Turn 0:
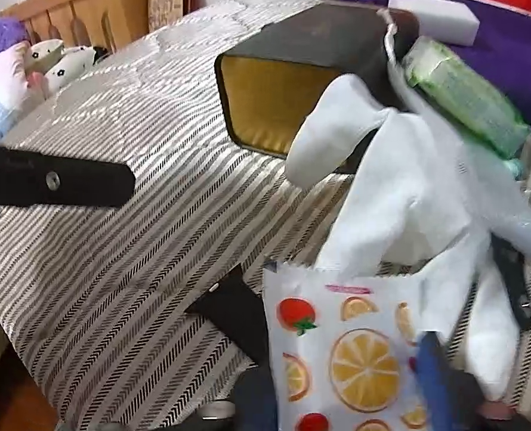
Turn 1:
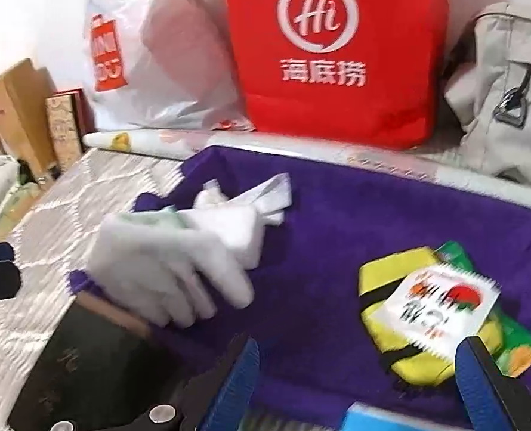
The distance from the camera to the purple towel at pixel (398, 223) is 304mm.
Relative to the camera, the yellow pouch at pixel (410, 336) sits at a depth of 196mm.
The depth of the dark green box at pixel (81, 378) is 195mm.
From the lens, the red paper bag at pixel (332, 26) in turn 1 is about 330mm away.
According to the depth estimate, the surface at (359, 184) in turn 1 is 324mm from the camera.
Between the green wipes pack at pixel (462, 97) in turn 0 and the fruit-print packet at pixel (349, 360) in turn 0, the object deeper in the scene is the green wipes pack.
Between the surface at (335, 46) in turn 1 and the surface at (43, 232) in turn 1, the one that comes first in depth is the surface at (335, 46) in turn 1.
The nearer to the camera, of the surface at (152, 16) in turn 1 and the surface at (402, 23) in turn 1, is the surface at (402, 23) in turn 1.
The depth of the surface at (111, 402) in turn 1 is 194mm.
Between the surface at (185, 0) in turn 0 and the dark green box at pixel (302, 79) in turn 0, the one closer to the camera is the dark green box at pixel (302, 79) in turn 0.
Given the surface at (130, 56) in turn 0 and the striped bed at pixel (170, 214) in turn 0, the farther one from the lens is the surface at (130, 56) in turn 0.
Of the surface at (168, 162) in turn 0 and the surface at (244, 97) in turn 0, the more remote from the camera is the surface at (168, 162) in turn 0.
